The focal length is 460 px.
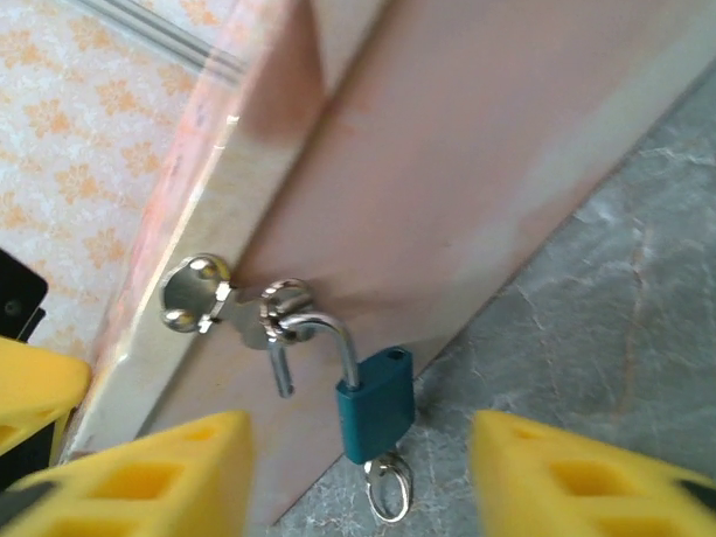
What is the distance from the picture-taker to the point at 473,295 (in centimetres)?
12.8

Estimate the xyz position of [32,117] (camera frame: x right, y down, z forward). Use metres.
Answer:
(-0.436, -0.203, 0.606)

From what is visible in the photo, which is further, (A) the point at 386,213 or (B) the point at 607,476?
(A) the point at 386,213

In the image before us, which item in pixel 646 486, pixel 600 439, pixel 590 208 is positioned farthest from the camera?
pixel 590 208

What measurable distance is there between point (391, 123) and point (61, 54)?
28.86 inches

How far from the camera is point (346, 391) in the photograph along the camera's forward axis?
117mm

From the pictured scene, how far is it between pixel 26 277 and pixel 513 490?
26.5cm

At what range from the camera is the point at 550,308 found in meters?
0.114

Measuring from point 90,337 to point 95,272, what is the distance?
0.089 metres

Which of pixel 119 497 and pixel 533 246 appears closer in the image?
pixel 119 497

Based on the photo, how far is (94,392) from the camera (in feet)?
0.435

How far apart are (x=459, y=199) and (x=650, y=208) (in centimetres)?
4.2

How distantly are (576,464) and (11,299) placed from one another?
0.268m

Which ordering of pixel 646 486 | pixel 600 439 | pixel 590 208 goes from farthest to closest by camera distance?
1. pixel 590 208
2. pixel 600 439
3. pixel 646 486

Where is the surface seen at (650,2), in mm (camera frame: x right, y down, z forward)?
(57, -52, 87)

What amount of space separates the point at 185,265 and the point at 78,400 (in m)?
0.101

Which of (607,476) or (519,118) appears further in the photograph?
(519,118)

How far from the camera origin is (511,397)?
115mm

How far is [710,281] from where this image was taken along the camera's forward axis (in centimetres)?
8.6

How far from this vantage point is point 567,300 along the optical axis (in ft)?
0.365

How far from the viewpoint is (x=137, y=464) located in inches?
2.86

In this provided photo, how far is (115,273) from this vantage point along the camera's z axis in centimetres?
64.3

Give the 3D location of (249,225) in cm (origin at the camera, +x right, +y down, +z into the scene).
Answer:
(-2.3, -0.9, 9.6)
